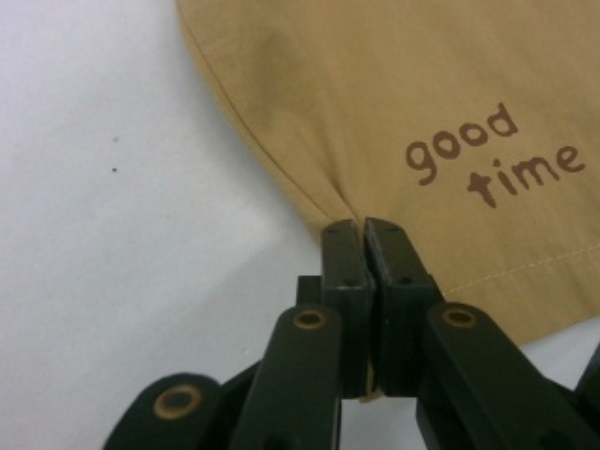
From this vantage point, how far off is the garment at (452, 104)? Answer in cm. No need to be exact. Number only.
12

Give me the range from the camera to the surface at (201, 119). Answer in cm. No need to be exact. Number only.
12

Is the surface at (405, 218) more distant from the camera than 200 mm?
Nope

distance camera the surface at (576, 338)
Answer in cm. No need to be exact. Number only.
10

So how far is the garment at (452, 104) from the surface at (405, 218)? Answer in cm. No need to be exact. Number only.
4

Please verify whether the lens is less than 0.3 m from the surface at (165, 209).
Yep

